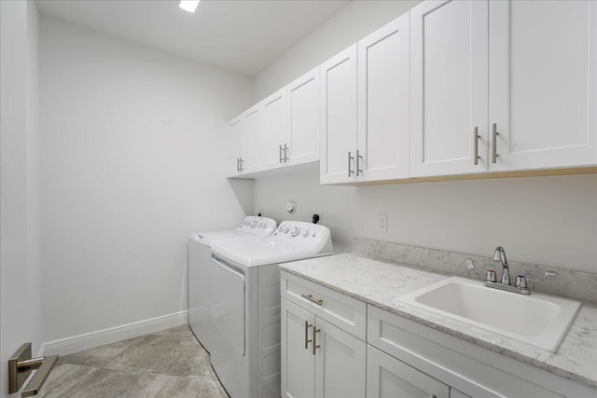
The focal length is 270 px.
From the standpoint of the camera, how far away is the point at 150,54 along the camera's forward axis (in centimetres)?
269

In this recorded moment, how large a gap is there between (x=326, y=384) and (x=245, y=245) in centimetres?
104

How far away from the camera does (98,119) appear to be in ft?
8.00

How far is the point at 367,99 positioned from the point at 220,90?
2192 millimetres

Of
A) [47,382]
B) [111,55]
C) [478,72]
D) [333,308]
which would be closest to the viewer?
[478,72]

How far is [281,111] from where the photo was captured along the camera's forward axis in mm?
2188

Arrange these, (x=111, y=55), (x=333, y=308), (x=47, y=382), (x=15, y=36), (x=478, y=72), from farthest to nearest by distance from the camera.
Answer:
(x=111, y=55)
(x=47, y=382)
(x=333, y=308)
(x=478, y=72)
(x=15, y=36)

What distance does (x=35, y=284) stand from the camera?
6.61ft

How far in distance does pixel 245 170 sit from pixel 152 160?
36.9 inches

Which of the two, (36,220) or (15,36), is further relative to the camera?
(36,220)

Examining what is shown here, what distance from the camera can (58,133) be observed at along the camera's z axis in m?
2.27

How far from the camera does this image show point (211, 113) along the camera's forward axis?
120 inches

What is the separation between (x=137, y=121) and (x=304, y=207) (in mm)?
1823

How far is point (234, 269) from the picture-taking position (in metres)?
1.75

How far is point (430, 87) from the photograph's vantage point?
1.20 m

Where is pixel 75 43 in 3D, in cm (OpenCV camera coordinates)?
(-193, -134, 233)

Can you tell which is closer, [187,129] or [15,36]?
[15,36]

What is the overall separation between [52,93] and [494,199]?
325 cm

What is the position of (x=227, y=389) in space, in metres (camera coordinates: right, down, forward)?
(-0.49, 1.30, 1.84)

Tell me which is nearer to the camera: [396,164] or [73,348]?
[396,164]

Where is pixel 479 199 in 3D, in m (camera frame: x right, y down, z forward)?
(0.91, 0.00, 1.36)

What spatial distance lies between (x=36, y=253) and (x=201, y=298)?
1.28 m

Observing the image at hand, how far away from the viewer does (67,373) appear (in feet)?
6.75
